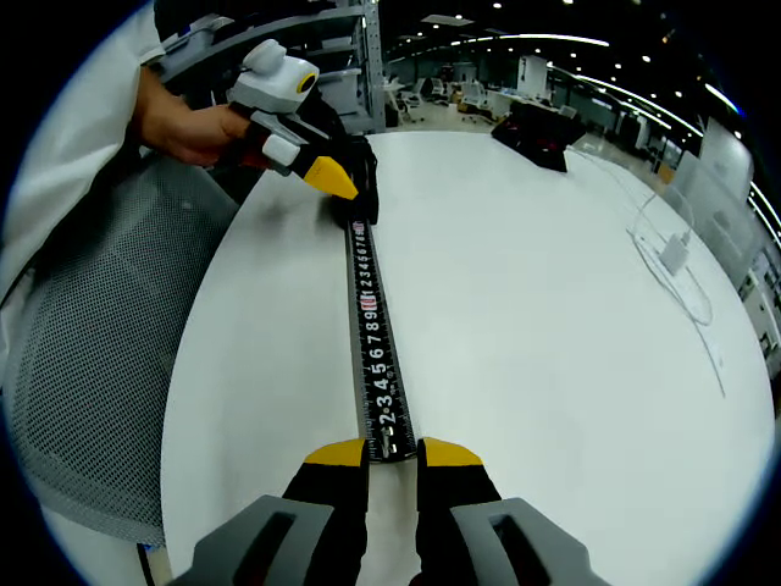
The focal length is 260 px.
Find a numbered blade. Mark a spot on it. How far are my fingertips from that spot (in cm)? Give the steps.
Where the fingertips would meet: pixel (402, 427), depth ≈ 12.5 cm
Numbered blade: pixel (378, 372), depth ≈ 14.2 cm
Forward = object depth - fingertip depth = 14.2 - 12.5 = 1.7 cm
Right of the fingertips ≈ -1.3 cm
Down from the fingertips ≈ -2.6 cm
Distance = √(forward² + right² + down²) = √(1.7² + (-1.3)² + (-2.6)²) = 3.4 cm
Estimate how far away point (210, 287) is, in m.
0.211
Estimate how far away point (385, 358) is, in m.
0.149
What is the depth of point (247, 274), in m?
0.217
